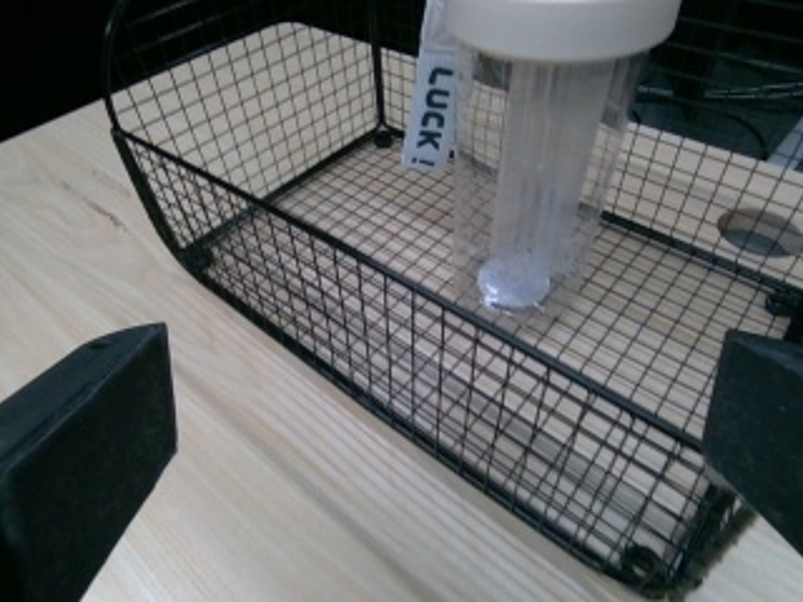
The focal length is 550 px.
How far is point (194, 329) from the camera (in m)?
0.319
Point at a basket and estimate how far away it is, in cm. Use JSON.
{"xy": [284, 189], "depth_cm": 40.0}
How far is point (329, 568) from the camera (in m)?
0.224
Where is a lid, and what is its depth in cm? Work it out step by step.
Position in the image: (525, 31)
Edges: (452, 31), (671, 31)
Apparent span = 671 - 452 = 219 px
Physical span ≈ 7.5 cm
Distance = focal length * physical span / apparent span = 550 * 7.5 / 219 = 18.8 cm
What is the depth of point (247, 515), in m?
0.241
